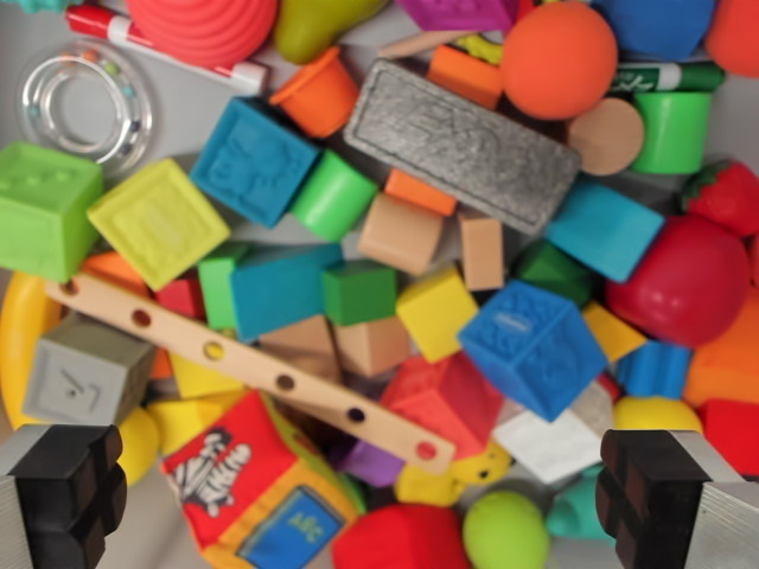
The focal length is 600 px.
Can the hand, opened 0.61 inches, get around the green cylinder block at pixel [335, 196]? no
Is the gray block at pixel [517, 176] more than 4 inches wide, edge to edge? no
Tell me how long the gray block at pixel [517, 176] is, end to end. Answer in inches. 5.1 inches
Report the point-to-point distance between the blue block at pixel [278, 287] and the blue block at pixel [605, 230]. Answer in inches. 8.1 inches
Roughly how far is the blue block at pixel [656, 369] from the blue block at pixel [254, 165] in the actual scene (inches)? 11.4 inches
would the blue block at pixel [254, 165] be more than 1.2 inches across yes
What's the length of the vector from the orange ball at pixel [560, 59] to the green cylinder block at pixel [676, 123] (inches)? 3.7 inches
